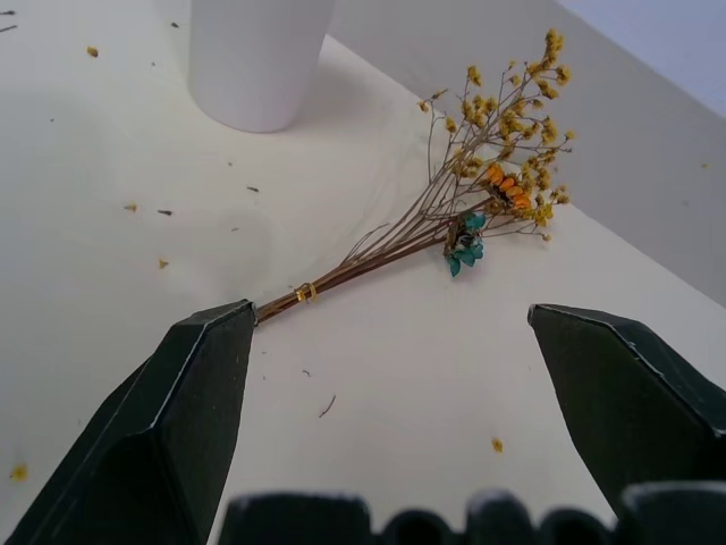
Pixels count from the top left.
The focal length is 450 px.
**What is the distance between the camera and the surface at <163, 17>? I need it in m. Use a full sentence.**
In camera coordinates, the surface at <163, 17> has a depth of 0.329 metres.

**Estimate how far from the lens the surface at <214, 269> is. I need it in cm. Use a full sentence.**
The estimated depth of the surface at <214, 269> from the camera is 24.2 centimetres.

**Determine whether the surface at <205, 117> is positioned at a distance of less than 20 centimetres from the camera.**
Nope.

